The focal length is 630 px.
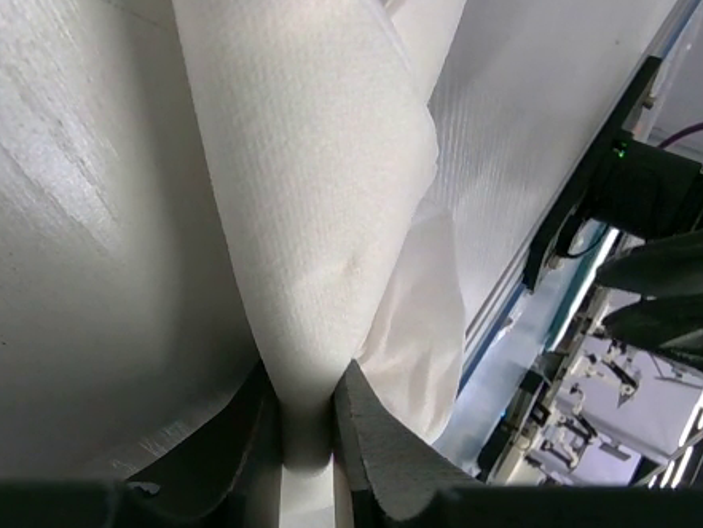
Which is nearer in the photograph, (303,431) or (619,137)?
(303,431)

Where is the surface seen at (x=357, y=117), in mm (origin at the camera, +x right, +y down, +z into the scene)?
(0, -23, 102)

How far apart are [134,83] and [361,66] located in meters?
0.034

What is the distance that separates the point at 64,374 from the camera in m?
0.093

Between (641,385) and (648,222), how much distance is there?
403.3 cm

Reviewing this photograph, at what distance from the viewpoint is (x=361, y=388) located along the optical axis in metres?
0.119

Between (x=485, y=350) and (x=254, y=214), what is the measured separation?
1.205 ft

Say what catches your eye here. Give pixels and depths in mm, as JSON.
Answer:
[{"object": "paper napkin", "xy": [310, 160], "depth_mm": 99}]

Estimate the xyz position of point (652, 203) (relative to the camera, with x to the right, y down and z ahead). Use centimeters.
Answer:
(20.1, -4.0, 44.5)

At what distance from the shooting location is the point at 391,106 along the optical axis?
0.352 ft

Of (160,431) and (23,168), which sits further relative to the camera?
(160,431)

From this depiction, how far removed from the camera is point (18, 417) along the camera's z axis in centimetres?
8.8

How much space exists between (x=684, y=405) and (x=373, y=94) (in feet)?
14.832

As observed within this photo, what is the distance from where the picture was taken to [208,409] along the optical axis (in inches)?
5.36

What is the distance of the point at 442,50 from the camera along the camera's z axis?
13.0 centimetres

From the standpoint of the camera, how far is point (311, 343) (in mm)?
119

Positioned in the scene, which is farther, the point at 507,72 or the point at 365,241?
the point at 507,72

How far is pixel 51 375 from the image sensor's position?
90 mm
